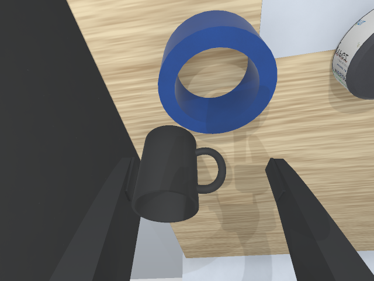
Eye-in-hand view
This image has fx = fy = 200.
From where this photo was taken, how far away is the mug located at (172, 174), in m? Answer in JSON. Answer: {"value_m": 0.218}
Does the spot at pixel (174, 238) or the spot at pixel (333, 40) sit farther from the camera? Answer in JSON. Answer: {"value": "spot at pixel (174, 238)"}
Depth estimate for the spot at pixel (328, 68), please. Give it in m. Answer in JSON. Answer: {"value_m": 0.220}
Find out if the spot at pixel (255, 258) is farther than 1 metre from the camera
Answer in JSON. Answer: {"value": false}
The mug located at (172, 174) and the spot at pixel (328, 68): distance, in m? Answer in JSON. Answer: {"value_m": 0.204}
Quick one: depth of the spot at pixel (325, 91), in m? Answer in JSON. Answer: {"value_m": 0.240}
